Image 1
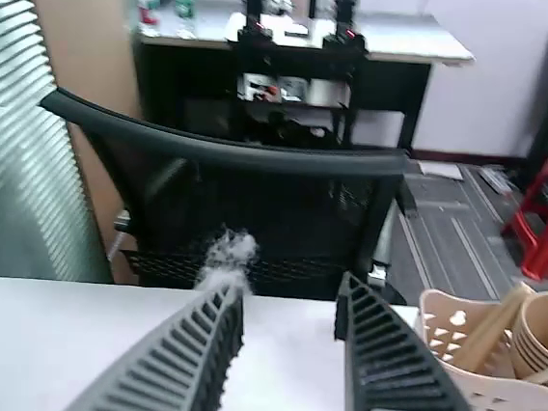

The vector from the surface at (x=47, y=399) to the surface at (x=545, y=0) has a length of 2.07 m.
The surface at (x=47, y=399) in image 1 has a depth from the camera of 0.41 m.
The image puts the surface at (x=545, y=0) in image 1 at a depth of 1.73 m.
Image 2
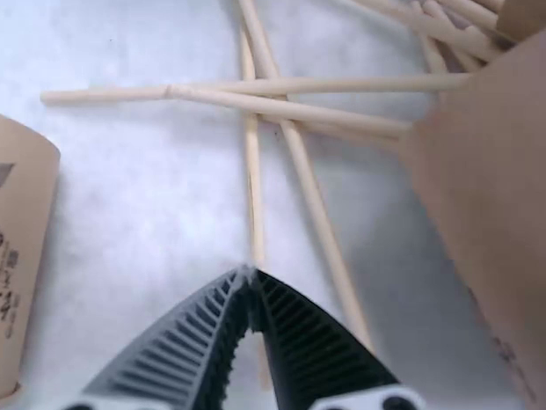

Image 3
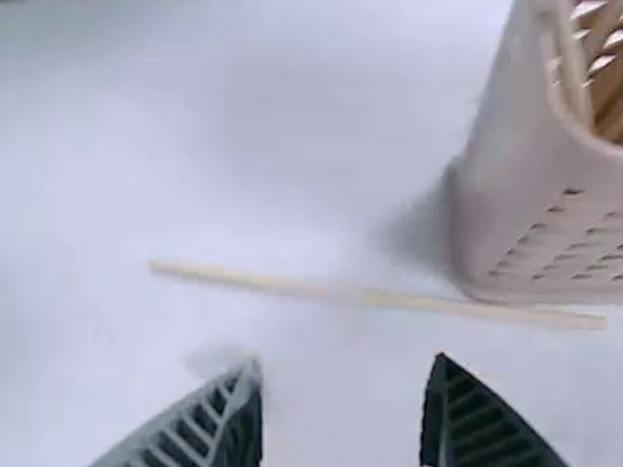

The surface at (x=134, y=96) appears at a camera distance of 0.32 m.
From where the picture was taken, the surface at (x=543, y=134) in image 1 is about 1.96 m away.
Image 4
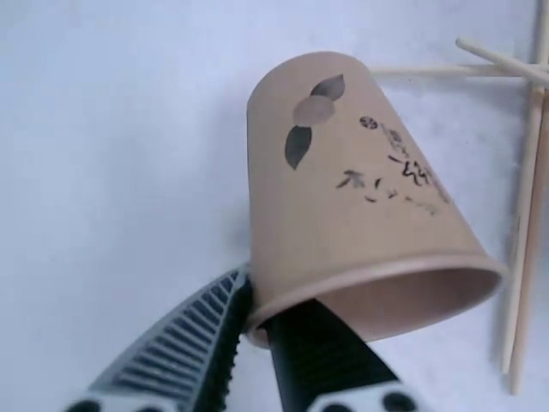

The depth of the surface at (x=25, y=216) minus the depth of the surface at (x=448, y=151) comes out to 0.06 m.
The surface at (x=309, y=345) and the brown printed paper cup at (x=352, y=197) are 0.04 m apart.
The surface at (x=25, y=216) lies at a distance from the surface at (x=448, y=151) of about 0.24 m.
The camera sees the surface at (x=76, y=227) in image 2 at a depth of 0.14 m.
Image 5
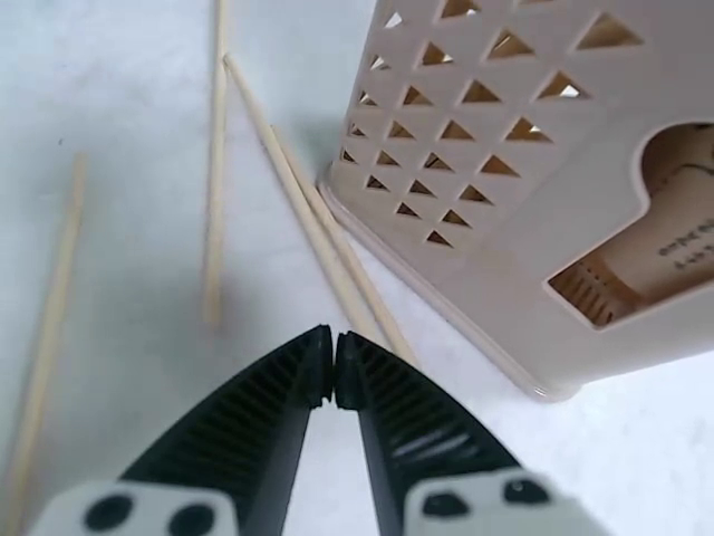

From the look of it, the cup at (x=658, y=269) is 0.14 m from the camera.
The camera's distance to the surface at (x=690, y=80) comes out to 0.10 m.
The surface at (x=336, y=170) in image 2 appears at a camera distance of 0.13 m.
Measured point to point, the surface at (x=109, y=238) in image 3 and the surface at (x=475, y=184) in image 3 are 0.15 m apart.
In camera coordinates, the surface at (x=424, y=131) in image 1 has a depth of 2.13 m.
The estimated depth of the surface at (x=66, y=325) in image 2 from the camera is 0.14 m.
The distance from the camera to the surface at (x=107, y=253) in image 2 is 0.14 m.
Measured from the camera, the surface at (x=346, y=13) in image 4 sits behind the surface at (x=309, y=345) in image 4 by 0.09 m.
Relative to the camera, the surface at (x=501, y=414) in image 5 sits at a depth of 0.21 m.
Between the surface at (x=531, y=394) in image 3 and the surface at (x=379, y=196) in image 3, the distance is 0.10 m.
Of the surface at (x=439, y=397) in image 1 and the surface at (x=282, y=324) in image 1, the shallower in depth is the surface at (x=439, y=397) in image 1.
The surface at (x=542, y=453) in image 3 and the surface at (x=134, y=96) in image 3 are 0.26 m apart.
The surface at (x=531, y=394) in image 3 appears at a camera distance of 0.29 m.
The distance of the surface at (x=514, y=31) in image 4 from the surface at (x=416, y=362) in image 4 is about 0.16 m.
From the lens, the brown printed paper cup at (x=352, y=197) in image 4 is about 0.11 m away.
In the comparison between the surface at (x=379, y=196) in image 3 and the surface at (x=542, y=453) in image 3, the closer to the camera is the surface at (x=542, y=453) in image 3.
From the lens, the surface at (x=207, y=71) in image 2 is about 0.14 m away.
